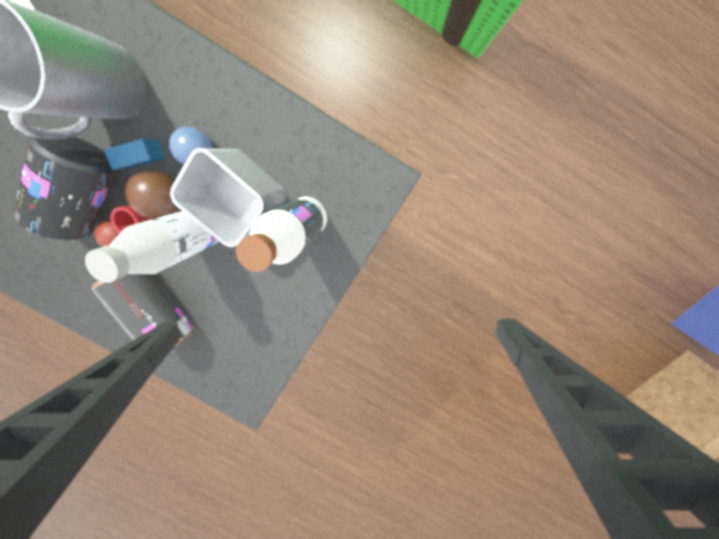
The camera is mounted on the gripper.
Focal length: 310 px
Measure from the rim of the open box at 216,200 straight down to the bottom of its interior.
approximately 0.06 m
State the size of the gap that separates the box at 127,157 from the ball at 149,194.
approximately 0.01 m
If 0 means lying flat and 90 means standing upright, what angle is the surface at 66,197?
approximately 47 deg
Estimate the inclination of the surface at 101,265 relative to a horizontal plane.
approximately 0 deg
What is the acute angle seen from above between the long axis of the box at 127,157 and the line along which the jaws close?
approximately 11 deg
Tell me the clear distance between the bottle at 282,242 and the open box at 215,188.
approximately 0.01 m
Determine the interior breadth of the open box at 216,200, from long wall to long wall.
approximately 0.07 m
